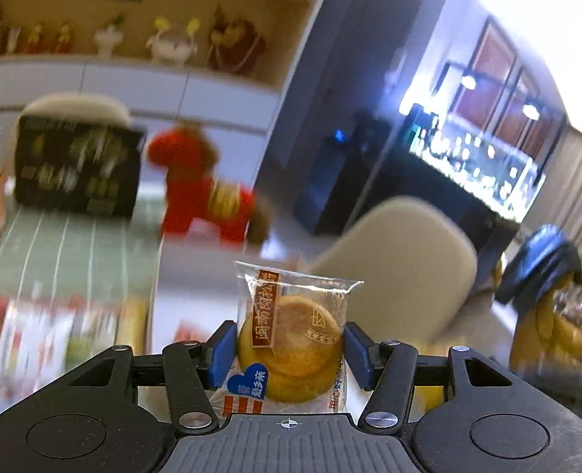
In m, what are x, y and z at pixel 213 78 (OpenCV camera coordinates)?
(-0.305, -0.638, 1.131)

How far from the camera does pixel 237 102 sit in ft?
4.054

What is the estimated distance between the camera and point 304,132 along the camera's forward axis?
118.50 inches

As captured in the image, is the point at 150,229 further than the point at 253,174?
No

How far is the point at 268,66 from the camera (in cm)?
137.3

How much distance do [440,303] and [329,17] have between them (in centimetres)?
282.1

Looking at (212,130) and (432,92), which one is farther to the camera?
(432,92)

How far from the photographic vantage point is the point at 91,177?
43.0 cm

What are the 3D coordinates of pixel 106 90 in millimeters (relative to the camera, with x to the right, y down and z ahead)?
(-692, -565, 953)

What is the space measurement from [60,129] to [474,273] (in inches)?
35.12

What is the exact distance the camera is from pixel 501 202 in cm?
159.4

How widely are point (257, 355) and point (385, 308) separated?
748 millimetres

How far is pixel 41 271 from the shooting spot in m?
0.321

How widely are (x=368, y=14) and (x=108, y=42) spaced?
210.5 centimetres

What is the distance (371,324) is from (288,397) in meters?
0.768

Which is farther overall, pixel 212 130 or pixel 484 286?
pixel 484 286

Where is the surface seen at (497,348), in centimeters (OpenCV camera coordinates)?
(160.1, 83.9, 194.8)

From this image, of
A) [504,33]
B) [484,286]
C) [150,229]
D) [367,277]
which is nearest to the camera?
[150,229]

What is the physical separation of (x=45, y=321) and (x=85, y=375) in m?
0.261

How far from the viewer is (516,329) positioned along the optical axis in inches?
52.54

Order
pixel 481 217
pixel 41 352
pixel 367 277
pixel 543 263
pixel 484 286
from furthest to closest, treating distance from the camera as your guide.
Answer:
1. pixel 484 286
2. pixel 481 217
3. pixel 543 263
4. pixel 367 277
5. pixel 41 352

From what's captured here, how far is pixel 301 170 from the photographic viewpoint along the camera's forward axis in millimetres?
3083

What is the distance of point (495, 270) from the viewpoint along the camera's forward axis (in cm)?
196.7
